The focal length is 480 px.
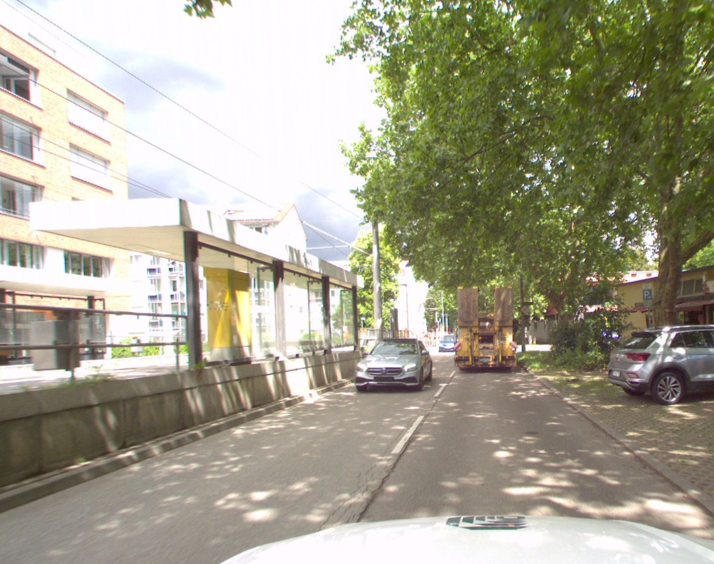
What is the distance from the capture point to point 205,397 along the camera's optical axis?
891 centimetres

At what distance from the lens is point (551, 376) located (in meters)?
16.2

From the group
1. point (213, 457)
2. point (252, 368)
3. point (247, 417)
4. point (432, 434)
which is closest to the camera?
point (213, 457)

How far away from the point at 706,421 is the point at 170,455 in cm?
799

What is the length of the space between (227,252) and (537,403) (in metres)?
7.31

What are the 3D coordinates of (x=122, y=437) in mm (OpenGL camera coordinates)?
(-2879, -2002, -7005)

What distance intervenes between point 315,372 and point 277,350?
220 centimetres

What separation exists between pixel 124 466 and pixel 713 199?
789cm

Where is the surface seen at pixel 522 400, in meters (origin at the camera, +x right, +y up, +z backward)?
(3.92, -2.76, -10.74)

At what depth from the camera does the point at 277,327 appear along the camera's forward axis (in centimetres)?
1234

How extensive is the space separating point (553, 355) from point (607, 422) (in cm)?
1459

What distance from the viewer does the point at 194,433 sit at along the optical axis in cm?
806

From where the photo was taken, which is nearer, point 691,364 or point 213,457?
point 213,457

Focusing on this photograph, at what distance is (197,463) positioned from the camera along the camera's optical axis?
651 centimetres

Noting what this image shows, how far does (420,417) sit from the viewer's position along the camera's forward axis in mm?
9078

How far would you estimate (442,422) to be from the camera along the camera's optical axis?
27.7 feet

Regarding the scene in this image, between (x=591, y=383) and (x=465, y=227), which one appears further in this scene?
(x=591, y=383)

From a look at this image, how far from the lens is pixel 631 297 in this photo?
25.9 m

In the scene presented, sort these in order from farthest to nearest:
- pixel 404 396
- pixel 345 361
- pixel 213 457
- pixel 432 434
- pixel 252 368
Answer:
pixel 345 361, pixel 404 396, pixel 252 368, pixel 432 434, pixel 213 457

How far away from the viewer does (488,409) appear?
9.56 metres

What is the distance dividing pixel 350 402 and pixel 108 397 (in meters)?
5.87

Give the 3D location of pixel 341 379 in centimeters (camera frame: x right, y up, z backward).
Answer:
(-38, -321, -1648)

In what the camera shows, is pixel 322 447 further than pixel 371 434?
No
